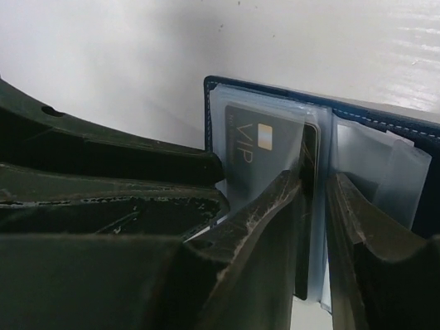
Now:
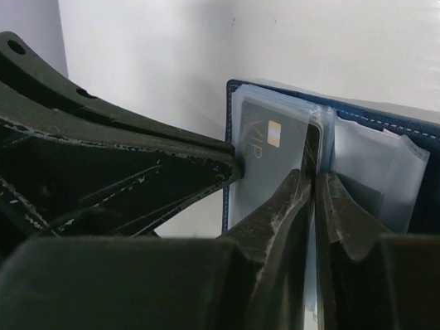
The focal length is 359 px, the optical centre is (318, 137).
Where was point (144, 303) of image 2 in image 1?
on the gripper
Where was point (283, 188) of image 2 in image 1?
on the gripper
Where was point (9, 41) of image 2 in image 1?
out of view
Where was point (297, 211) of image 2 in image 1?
on the gripper
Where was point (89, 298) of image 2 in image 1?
on the gripper
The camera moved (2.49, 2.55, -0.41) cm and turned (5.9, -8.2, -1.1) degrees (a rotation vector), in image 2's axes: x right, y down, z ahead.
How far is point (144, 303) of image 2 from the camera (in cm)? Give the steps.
In image 1: it moves with the camera, so can't triangulate
Depth ≈ 3.0 cm
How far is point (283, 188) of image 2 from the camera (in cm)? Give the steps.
In image 1: it moves with the camera, so can't triangulate
Depth ≈ 12.0 cm
